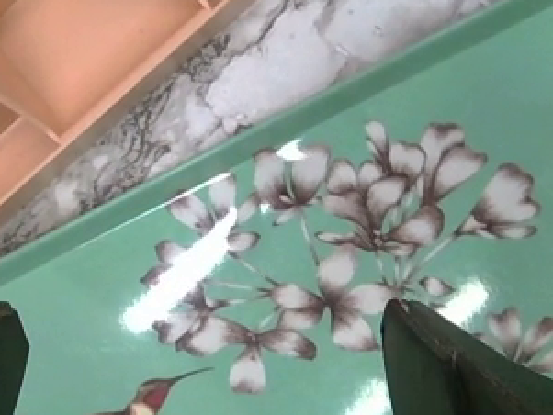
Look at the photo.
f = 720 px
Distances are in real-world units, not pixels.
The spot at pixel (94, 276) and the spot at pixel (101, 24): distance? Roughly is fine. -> 11 cm
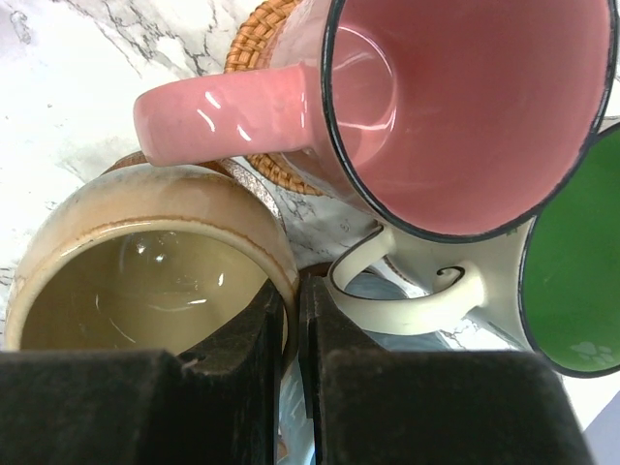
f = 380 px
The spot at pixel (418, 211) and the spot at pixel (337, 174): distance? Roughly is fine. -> 3 cm
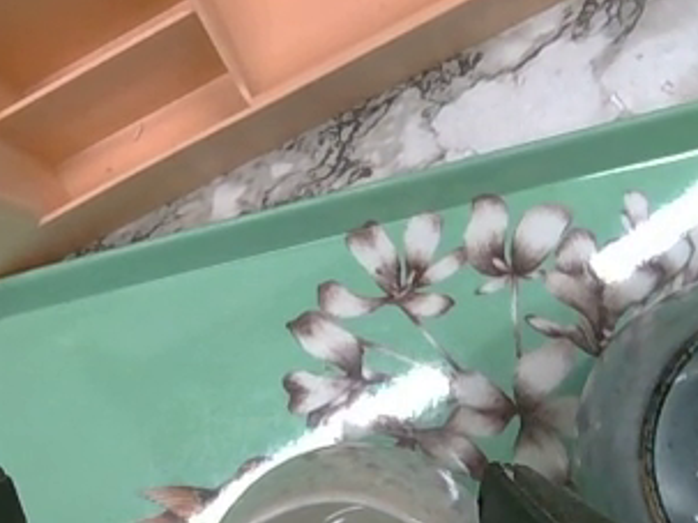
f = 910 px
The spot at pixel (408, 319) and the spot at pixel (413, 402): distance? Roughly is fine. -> 3 cm
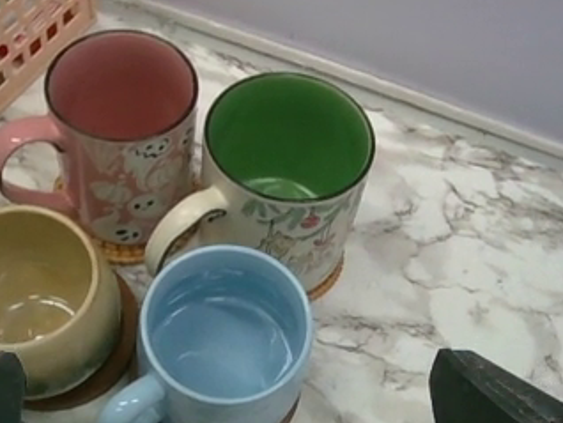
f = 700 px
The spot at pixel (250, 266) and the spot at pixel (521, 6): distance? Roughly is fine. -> 30 cm
